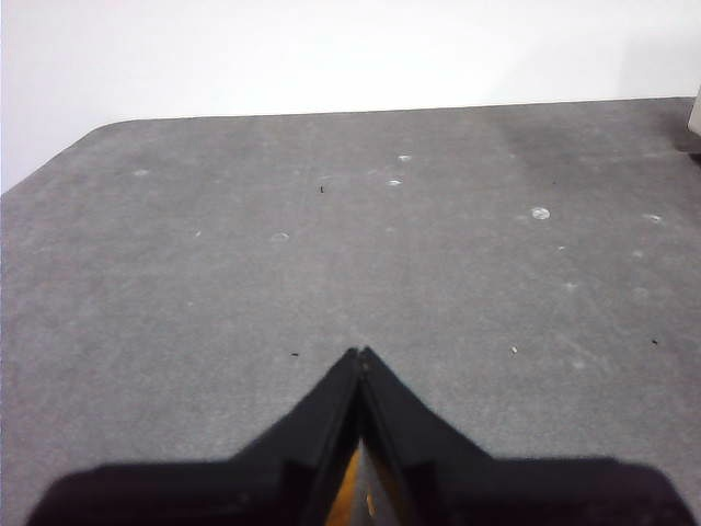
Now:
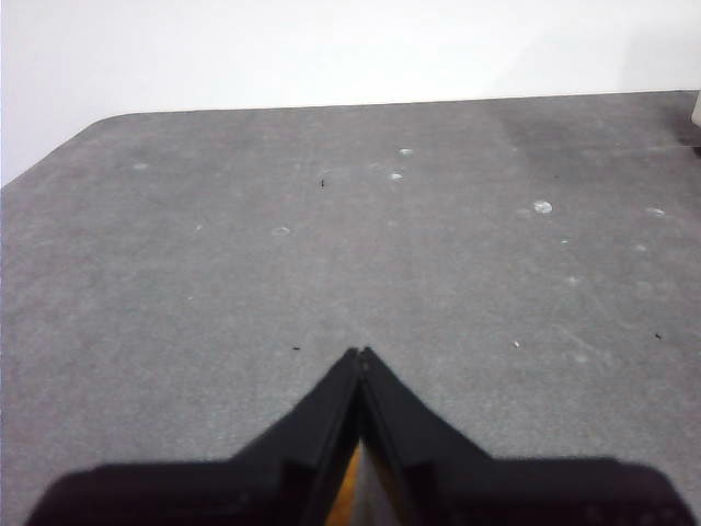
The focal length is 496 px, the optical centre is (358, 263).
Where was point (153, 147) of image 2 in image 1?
[154, 153]
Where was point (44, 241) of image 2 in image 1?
[44, 247]
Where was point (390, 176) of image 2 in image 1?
[389, 183]
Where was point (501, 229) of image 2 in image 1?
[499, 235]
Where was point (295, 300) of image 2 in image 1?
[294, 306]
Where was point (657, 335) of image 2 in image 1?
[654, 341]
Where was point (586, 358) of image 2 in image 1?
[584, 364]
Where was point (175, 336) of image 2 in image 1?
[175, 342]
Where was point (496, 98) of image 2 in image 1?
[494, 105]
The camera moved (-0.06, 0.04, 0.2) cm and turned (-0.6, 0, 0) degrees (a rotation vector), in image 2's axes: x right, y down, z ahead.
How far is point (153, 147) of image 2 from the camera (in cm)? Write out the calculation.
Match in image 1: (154, 153)
Lens distortion: small
Without the rotation = (154, 153) rotated by (0.6, 0, 0) degrees = (154, 148)
Parallax in x = 154 - 153 = 1 px, too small to triangulate
Depth by eye: about 61.9 cm
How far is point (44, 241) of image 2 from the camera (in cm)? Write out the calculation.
Match in image 1: (44, 247)
Lens distortion: small
Without the rotation = (44, 247) rotated by (0.6, 0, 0) degrees = (44, 242)
Parallax in y = 242 - 241 = 1 px, too small to triangulate
Depth by eye: about 43.3 cm
